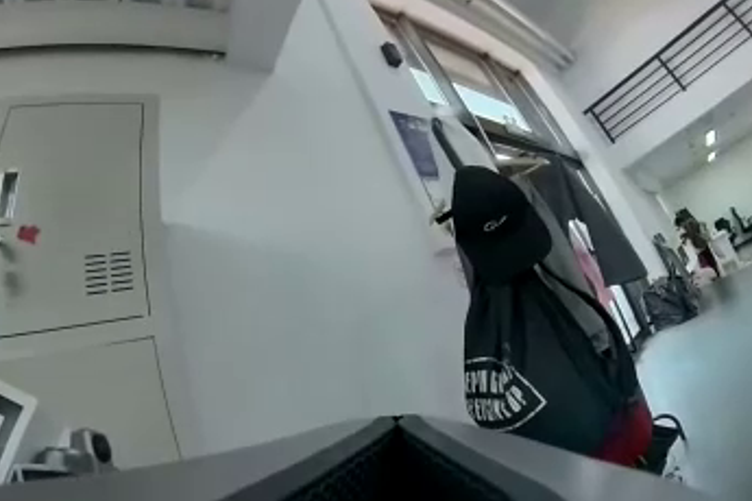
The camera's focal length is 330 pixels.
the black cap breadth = 159 mm
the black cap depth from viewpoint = 629 mm
